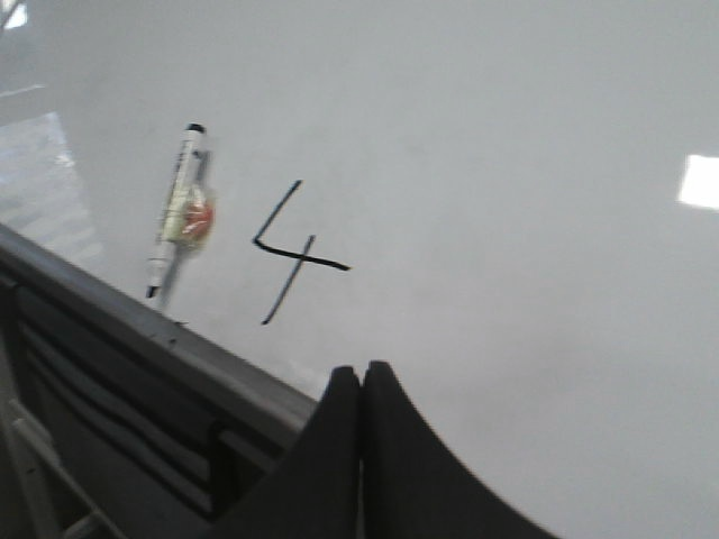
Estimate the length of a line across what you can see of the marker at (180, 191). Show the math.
Real size ≈ 12.9 cm
Opposite edges: (151, 296), (199, 125)
Size in the image = √((199 − 151)² + (296 − 125)²) = 178 px
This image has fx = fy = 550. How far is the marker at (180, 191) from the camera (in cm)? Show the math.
Depth = focal length × real size / size in the image = 550 × 12.9 / 178 = 39.9 cm
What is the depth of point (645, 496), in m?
0.215
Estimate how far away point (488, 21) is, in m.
0.335
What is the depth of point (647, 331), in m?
0.234
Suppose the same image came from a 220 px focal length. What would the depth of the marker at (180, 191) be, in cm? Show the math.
Depth = focal length × real size / size in the image = 220 × 12.9 / 178 = 15.9 cm
